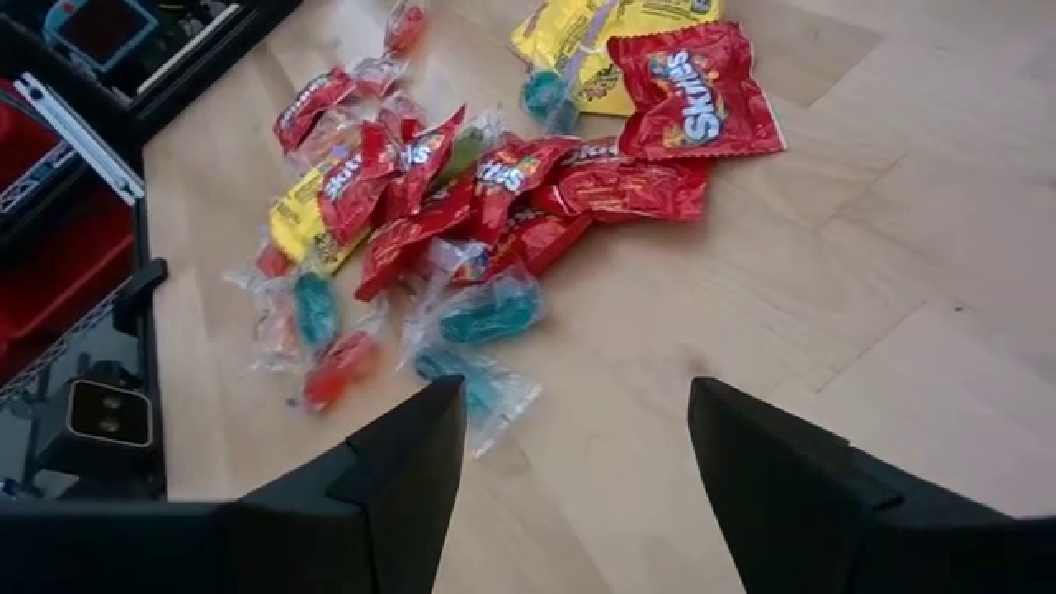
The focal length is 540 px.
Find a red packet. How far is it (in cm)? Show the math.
Pixel: (332, 84)
Edges: (279, 138), (344, 72)
Apparent span = sqrt((344 - 279)^2 + (138 - 72)^2) = 93 px
Real span: about 7.5 cm
Depth = focal length * real span / apparent span = 540 * 7.5 / 93 = 43.5 cm
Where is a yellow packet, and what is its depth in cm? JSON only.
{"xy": [548, 35], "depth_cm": 33.5}
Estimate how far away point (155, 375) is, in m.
0.357
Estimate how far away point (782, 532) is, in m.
0.074
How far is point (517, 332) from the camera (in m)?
0.242
